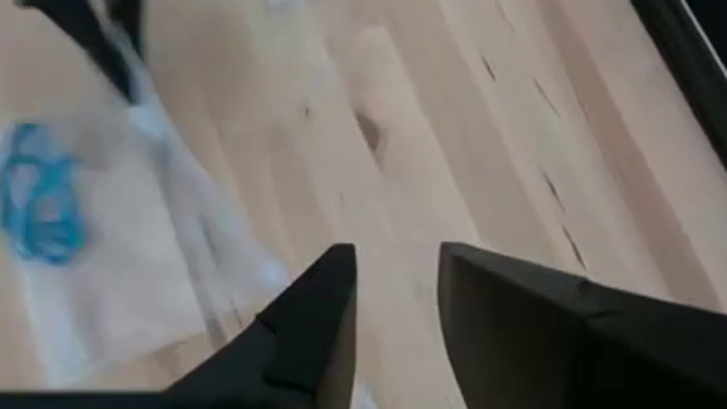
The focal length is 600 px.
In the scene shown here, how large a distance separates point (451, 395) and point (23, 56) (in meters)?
0.336

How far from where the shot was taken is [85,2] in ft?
0.911

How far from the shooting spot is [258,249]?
35.8 cm

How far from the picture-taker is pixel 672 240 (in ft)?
1.310

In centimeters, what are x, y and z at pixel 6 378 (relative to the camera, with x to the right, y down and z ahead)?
(-19.6, 9.5, 32.3)

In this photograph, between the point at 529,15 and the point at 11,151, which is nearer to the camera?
the point at 11,151

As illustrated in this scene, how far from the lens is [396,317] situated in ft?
1.186

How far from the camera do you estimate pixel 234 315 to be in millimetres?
348

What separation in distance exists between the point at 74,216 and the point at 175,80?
0.104 meters

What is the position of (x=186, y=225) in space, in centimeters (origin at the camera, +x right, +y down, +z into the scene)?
(-10.6, 1.2, 35.5)

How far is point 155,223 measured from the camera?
1.157ft

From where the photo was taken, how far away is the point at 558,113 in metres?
0.408

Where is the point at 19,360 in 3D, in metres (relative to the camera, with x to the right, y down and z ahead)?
(-0.190, 0.086, 0.326)

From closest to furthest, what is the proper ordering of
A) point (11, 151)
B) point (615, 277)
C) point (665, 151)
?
point (11, 151), point (615, 277), point (665, 151)

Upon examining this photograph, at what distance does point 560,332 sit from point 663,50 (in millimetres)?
425

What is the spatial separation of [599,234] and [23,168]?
361 millimetres

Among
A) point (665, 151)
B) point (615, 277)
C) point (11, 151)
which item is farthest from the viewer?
point (665, 151)

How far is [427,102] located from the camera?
39.6 cm

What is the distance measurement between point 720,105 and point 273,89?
30.4 centimetres

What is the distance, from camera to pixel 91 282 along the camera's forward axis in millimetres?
340

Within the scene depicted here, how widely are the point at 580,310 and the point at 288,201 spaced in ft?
1.008

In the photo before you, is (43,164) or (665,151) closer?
(43,164)
